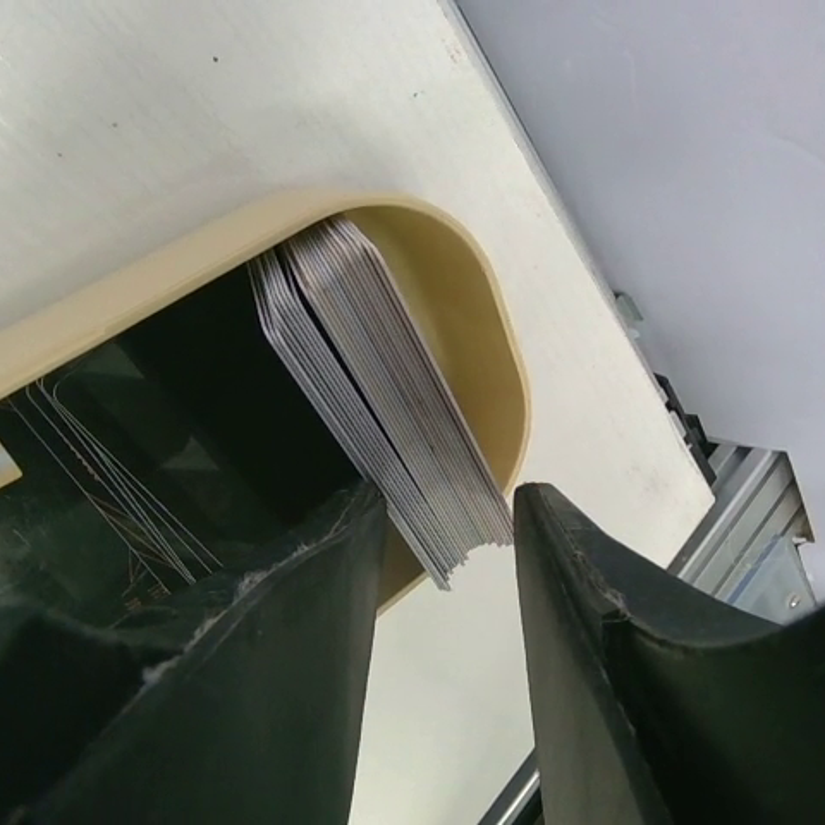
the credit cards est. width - 2.7 centimeters.
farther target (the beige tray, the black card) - The beige tray.
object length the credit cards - 8.4 centimeters.
